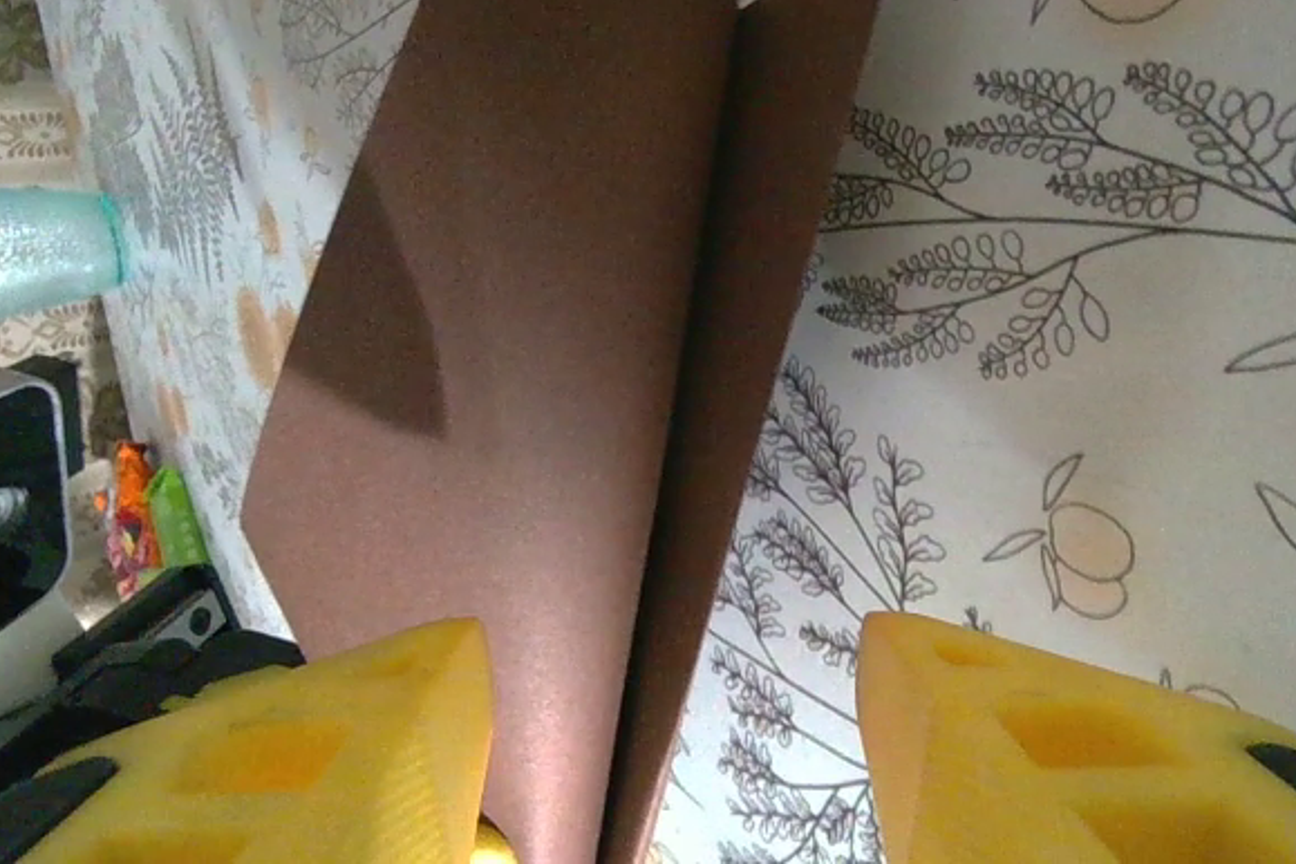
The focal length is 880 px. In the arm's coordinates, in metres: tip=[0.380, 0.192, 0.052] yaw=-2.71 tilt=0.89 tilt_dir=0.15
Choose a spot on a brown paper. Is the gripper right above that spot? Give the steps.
Brown paper: pixel (466, 437)
Where the gripper would land: (893, 545)
Offset right in the picture ≈ -0.028 m
Offset up in the picture ≈ 0.020 m
Picture right, in the arm's axes = (cos(yaw), sin(yaw)) = (cos(-2.71), sin(-2.71)) = (-0.908, -0.418)
Picture up, in the arm's axes = (-sin(yaw), cos(yaw)) = (0.418, -0.908)
Move = offset right * picture right + offset up * picture up = -0.028 * (-0.908, -0.418) + 0.020 * (0.418, -0.908) = (0.034, -0.006) m
Goal = tip + move = (0.380, 0.192) + (0.034, -0.006) = (0.414, 0.186) m
Length of the move = sqrt(0.034^2 + (-0.006)^2) = 0.035 m
Lined up (within 0.02 m)? 0.035 >= 0.02, so no
